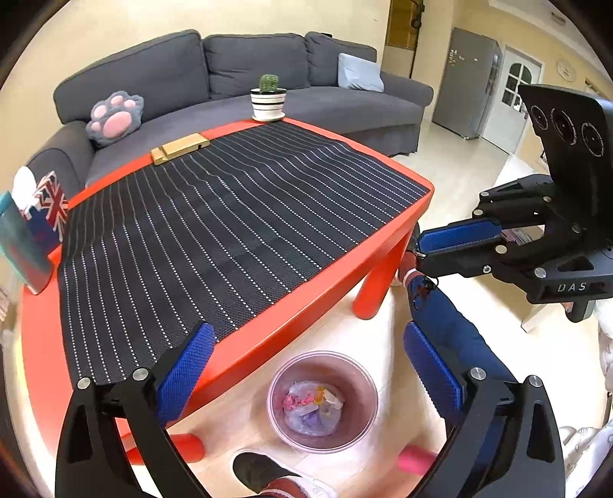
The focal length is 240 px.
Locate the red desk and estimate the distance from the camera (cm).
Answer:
(291,307), 21.0 cm

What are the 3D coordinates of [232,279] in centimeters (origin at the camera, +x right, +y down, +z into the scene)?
(-7.5, 2.0, 22.4)

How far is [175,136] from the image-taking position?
59.0cm

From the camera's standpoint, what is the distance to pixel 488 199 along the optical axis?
0.435 feet

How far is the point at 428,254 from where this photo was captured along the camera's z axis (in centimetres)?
12.7

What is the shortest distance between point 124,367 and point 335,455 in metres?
0.560

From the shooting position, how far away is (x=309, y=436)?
0.459 meters

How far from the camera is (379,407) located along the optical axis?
0.544 metres

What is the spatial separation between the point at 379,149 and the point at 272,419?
1506 millimetres

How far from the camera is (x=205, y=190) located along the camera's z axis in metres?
0.313

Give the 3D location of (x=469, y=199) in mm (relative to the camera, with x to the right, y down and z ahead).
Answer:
(1104, -416, 1310)

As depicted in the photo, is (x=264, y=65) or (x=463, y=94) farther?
(x=463, y=94)

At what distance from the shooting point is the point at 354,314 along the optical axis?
73.1cm

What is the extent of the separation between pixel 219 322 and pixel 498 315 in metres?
1.058

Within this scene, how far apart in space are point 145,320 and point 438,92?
3832mm

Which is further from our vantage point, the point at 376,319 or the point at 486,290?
the point at 486,290

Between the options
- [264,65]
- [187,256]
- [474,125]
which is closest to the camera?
[187,256]

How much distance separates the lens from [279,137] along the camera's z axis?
0.474 m
